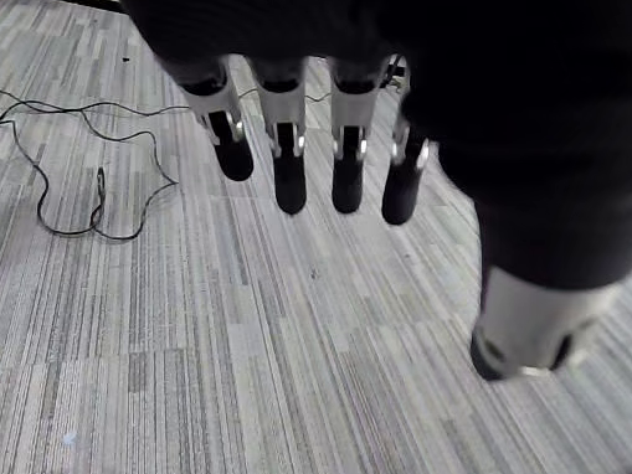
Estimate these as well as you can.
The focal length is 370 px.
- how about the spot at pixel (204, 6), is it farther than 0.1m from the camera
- no
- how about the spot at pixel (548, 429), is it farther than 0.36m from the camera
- yes
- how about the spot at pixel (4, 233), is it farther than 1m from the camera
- no
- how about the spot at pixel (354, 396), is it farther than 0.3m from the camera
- yes
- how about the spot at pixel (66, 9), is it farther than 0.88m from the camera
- yes
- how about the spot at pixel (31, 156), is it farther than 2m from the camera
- no
